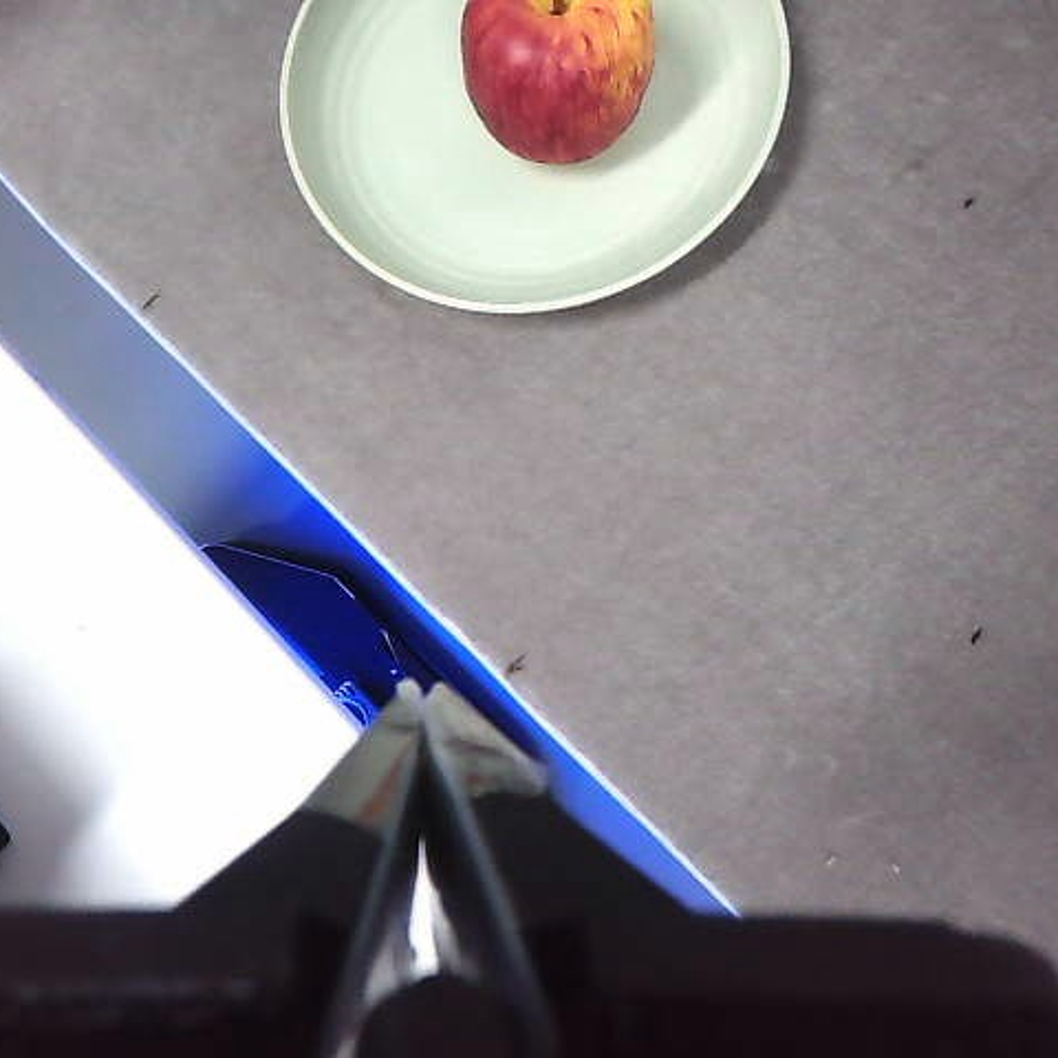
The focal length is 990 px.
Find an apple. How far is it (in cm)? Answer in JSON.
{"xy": [556, 71], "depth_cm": 34.7}
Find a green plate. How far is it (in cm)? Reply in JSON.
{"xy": [468, 225], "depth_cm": 41.3}
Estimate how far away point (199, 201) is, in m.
0.434
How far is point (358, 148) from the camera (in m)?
0.427
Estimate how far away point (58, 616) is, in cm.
40.2
